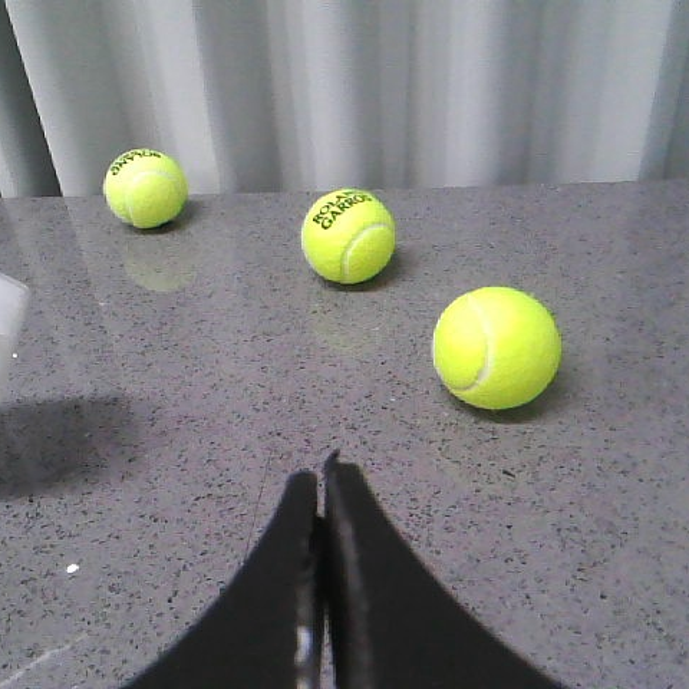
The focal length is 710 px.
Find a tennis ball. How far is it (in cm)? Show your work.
Pixel: (497, 348)
Endpoints: (432, 348), (560, 348)
Span in pixels = 560 − 432 = 128 px
Physical span ≈ 6.6 cm
Distance = focal length × physical span / span in pixels = 710 × 6.6 / 128 = 36.6 cm
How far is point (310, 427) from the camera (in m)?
0.393
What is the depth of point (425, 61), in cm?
61.3
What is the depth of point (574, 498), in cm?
33.7
